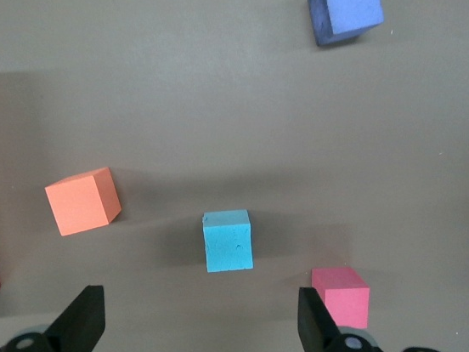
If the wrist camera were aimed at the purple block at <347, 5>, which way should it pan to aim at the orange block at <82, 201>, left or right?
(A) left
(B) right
(A) left
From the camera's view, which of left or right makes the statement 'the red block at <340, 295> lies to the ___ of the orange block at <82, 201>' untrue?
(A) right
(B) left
(B) left
